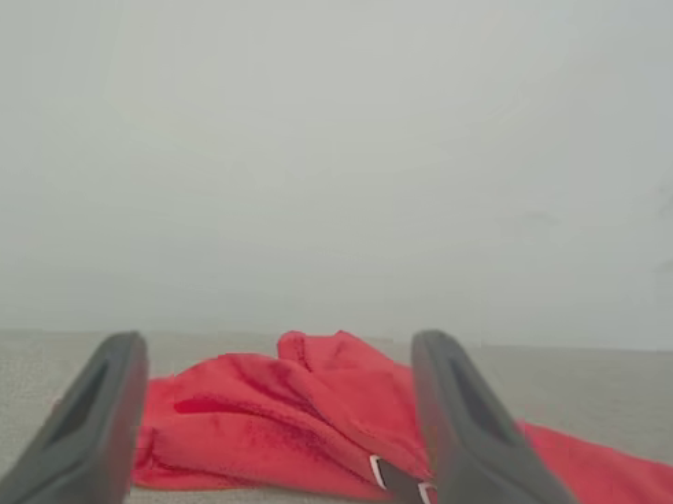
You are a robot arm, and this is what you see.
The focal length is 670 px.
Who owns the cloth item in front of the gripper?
Can't tell from the photo.
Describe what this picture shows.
A crumpled red piece of fabric with a dark, white-edged detail lies on a flat surface in front of a plain pale wall, with two blurry gray gripper fingers in the foreground.
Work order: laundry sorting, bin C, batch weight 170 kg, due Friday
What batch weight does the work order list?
170 kg
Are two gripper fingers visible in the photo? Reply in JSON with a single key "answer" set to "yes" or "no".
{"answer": "yes"}
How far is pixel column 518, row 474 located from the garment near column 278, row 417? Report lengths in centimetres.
27.4 centimetres
